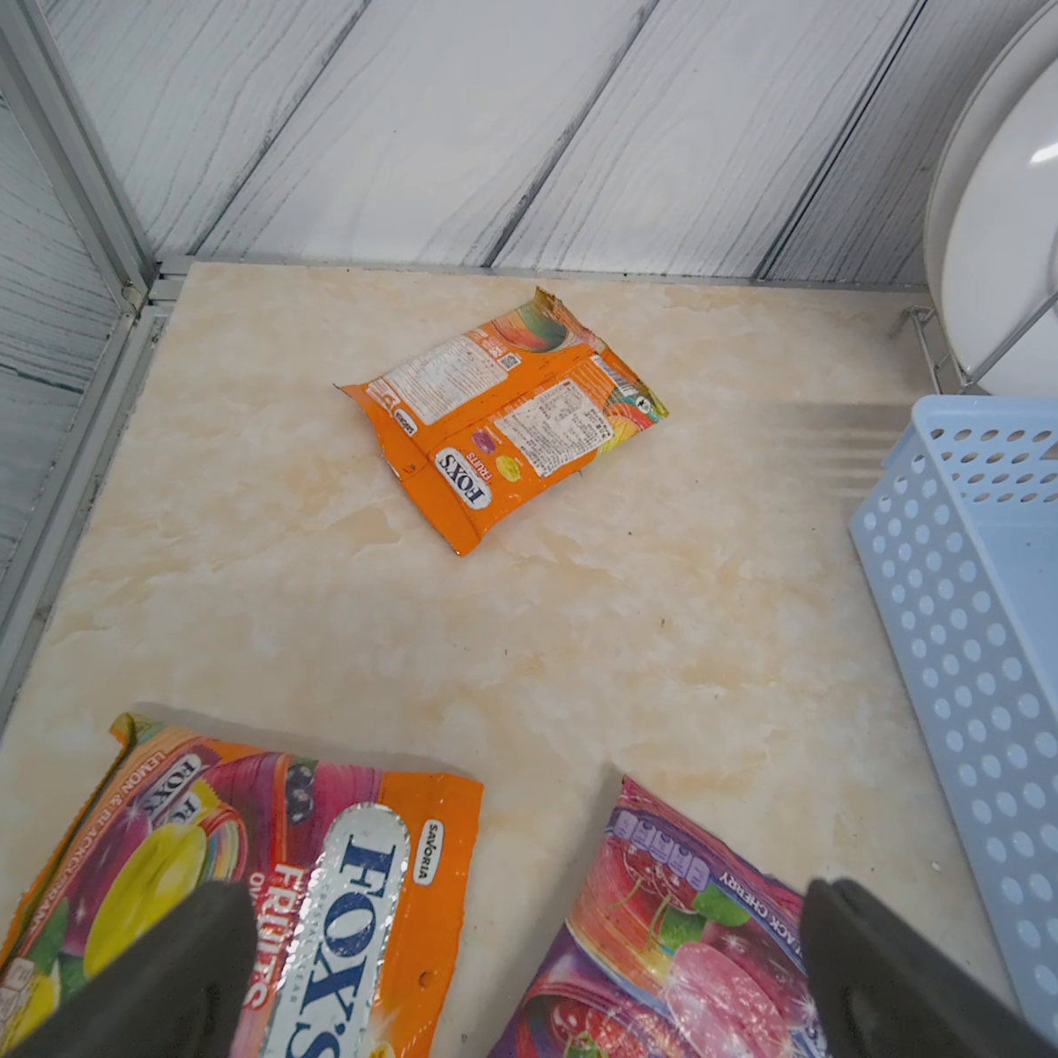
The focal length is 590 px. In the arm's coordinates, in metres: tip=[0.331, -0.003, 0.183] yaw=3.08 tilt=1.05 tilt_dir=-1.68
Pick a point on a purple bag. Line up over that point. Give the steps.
Purple bag: pixel (669, 934)
Where the gripper would land: (480, 941)
Offset right in the image: about 0.072 m
Offset up in the image: about 0.001 m
Image right, in the arm's axes = (cos(yaw), sin(yaw)) = (cos(3.08), sin(3.08)) = (-0.998, 0.062)
Image up, in the arm's axes = (-sin(yaw), cos(yaw)) = (-0.062, -0.998)
Move = offset right * image right + offset up * image up = 0.072 * (-0.998, 0.062) + 0.001 * (-0.062, -0.998) = (-0.072, 0.003) m
Target = tip + move = (0.331, -0.003) + (-0.072, 0.003) = (0.259, 0.000) m
Distance to move = sqrt((-0.072)^2 + 0.003^2) = 0.072 m
Already lined up (within 0.02 m)? 0.072 >= 0.02, so no
